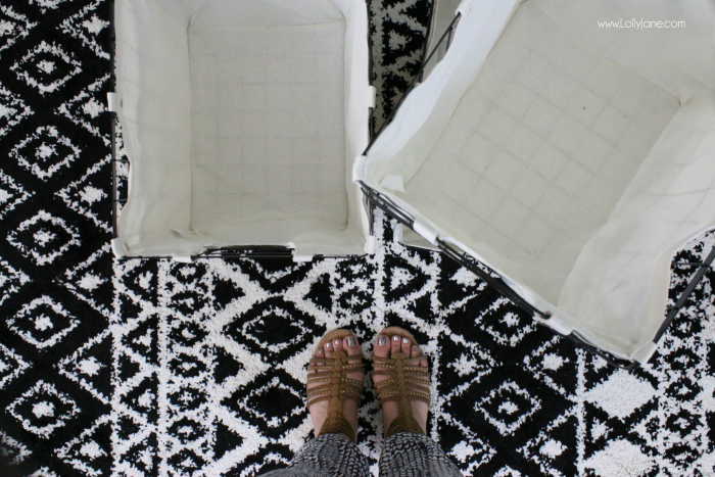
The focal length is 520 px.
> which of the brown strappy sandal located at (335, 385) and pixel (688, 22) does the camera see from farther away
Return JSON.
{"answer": "brown strappy sandal located at (335, 385)"}
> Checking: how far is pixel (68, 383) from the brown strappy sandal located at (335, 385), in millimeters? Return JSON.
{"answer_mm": 499}
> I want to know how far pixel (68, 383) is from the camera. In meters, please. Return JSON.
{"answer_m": 0.960}
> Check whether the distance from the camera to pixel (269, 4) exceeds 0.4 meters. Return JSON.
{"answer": true}
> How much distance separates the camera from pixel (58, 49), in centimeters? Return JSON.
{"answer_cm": 95.1}
